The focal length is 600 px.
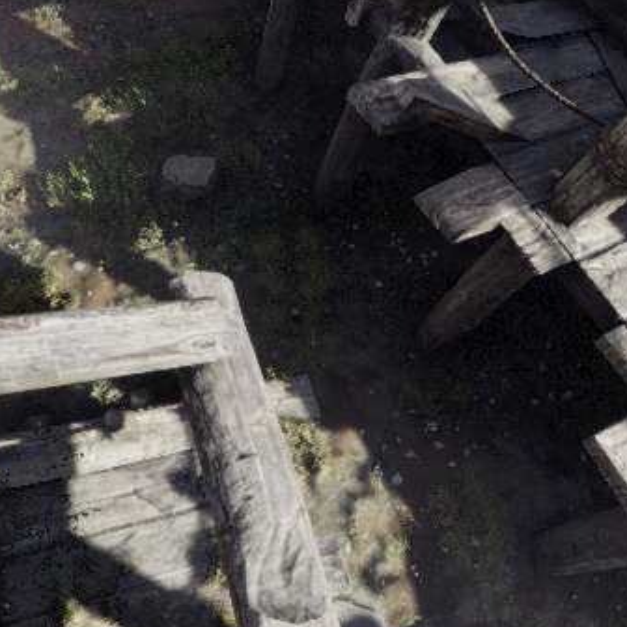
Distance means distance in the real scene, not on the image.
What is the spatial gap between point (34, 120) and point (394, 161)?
5.14 metres

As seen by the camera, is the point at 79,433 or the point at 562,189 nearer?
the point at 562,189

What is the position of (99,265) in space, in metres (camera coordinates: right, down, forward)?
(-2.45, -0.56, 6.66)

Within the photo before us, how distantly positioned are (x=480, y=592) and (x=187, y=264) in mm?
4587

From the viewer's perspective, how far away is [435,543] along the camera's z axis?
19.7ft

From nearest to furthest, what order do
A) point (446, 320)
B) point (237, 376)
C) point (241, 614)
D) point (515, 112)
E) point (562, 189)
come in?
point (241, 614) < point (237, 376) < point (562, 189) < point (515, 112) < point (446, 320)

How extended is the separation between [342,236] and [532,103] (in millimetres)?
2911

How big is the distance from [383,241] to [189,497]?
12.5 feet

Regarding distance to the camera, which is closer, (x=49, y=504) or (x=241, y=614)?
(x=241, y=614)

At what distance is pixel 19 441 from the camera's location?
4996mm

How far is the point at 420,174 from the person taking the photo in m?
8.30

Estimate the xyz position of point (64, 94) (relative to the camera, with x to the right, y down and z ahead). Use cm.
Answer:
(-365, -322, 826)

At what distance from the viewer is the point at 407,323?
7001mm

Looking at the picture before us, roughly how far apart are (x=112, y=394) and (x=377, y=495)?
279 centimetres

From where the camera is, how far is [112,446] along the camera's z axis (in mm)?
5645

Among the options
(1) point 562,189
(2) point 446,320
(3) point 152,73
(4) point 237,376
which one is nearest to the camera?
(4) point 237,376

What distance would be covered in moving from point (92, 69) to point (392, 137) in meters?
4.67

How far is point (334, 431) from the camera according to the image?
6.24 meters

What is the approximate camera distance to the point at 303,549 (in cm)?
351

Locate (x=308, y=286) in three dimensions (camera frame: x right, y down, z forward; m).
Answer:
(-0.07, -0.33, 6.75)

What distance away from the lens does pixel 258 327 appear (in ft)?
22.1

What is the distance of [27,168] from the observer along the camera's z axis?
7.60 metres

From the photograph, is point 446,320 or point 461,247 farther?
point 461,247
